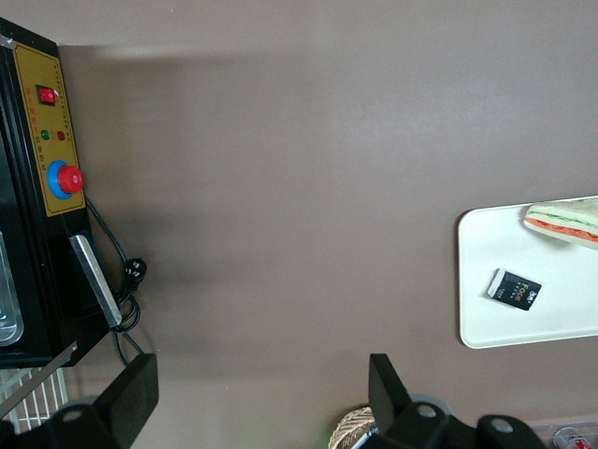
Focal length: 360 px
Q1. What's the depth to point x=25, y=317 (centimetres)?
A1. Approx. 47.2 centimetres.

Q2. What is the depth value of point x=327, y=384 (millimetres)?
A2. Approx. 669 millimetres.

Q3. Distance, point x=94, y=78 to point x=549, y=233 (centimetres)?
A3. Approx. 75.5 centimetres.

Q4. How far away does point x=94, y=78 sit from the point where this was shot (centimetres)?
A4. Approx. 55.9 centimetres.

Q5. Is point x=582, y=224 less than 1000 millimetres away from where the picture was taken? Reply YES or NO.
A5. YES.

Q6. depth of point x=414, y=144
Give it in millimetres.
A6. Approx. 591 millimetres.

